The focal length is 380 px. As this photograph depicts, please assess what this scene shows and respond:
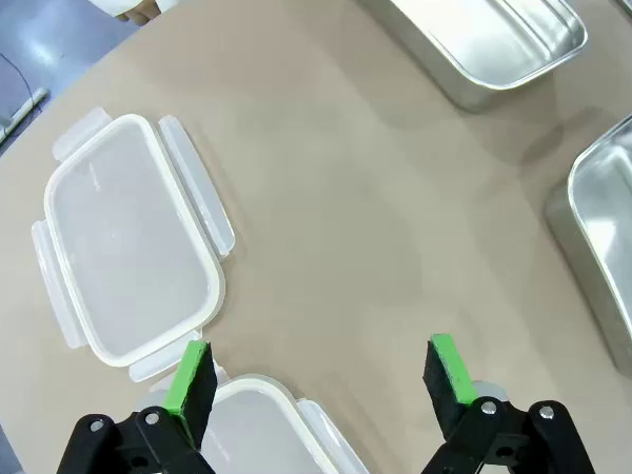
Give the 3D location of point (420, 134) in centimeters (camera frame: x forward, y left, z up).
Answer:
(25.7, -7.4, 7.3)

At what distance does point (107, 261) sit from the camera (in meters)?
0.27

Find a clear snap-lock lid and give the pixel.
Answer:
(133, 252)

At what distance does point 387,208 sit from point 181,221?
144 mm

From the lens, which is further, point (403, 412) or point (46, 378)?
point (46, 378)

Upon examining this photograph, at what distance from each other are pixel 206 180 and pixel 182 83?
0.10 m

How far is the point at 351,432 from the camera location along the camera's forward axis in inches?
9.27

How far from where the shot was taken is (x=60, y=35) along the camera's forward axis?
4.668 feet

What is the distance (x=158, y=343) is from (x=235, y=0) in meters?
0.29

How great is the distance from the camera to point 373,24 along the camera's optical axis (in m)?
0.27

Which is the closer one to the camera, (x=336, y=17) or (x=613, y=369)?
(x=613, y=369)

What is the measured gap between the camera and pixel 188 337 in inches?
9.87

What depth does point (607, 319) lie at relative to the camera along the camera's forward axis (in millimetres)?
203

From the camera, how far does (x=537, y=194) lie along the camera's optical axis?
0.24m

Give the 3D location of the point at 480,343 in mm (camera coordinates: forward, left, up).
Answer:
(233, -111, -72)

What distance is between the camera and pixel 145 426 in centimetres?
8.9

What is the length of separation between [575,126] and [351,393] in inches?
10.38

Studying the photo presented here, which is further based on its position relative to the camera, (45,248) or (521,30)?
(45,248)
